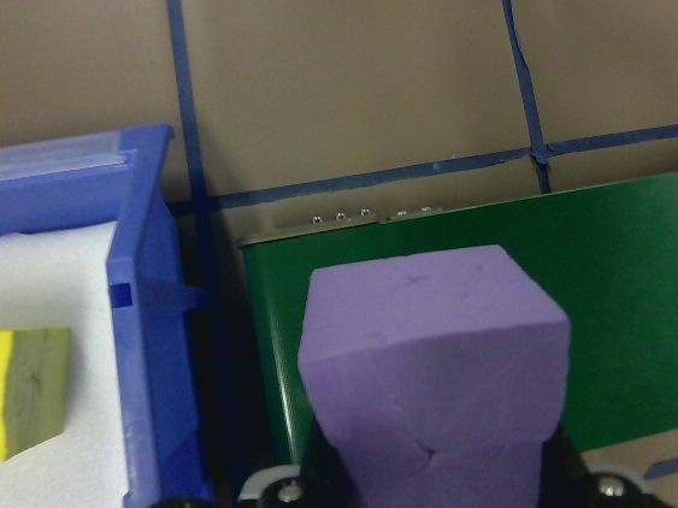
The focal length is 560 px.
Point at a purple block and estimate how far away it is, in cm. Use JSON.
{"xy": [434, 358], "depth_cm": 12.3}
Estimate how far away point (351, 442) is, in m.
0.127
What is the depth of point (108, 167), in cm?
31.3
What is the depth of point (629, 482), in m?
0.109
